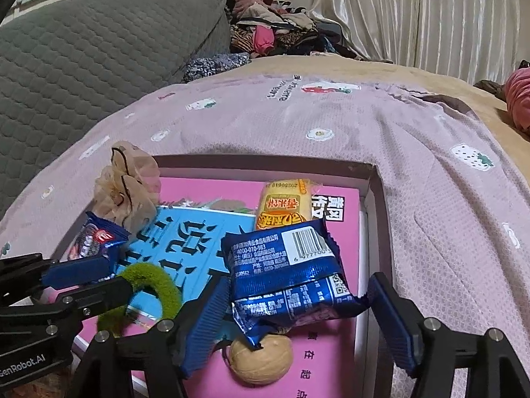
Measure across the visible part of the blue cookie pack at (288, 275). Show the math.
True size ≈ 5.7 cm
Opposite edges: (232, 293), (340, 259)
Apparent size = √((340 - 232)² + (293 - 259)²) = 113 px
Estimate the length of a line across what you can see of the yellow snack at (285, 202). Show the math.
True size ≈ 4.0 cm
Opposite edges: (258, 207), (310, 199)
Apparent size = √((310 - 258)² + (207 - 199)²) = 53 px
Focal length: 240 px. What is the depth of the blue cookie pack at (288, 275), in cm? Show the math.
Distance from the camera = focal length · true size / apparent size = 240 · 5.7 / 113 = 12.1 cm
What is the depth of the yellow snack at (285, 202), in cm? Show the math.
Distance from the camera = focal length · true size / apparent size = 240 · 4.0 / 53 = 18.1 cm
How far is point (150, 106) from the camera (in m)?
0.502
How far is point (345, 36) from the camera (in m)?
1.736
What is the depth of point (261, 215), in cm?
17.2
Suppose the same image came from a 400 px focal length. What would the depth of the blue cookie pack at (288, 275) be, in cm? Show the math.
Distance from the camera = focal length · true size / apparent size = 400 · 5.7 / 113 = 20.2 cm
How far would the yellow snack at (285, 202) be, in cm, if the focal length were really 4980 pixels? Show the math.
Distance from the camera = focal length · true size / apparent size = 4980 · 4.0 / 53 = 375.8 cm
